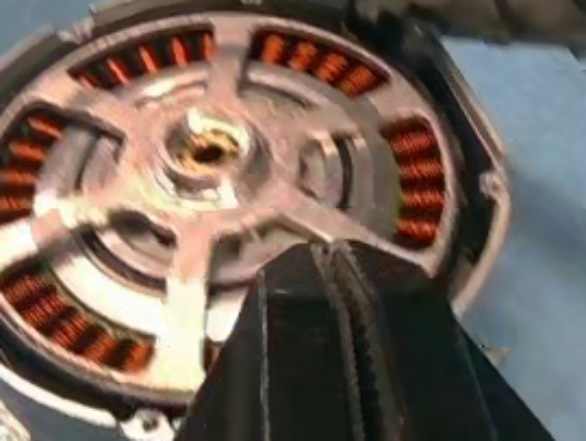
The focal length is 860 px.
Prompt: How far is the spot at pixel x=432, y=81 to the spot at pixel x=315, y=111 in centimetres? Digits only.
Response: 2

Prompt: Is the spot at pixel x=315, y=111 at less than 8 cm from the camera? (yes/no)
Response: No

Prompt: State how much farther from the camera the spot at pixel x=116, y=242 is than the spot at pixel x=289, y=363. (in centimetres) Digits only.
Response: 6

Prompt: Between the spot at pixel x=417, y=46 and the spot at pixel x=415, y=409, what's closest to the camera?
Response: spot at pixel x=415, y=409

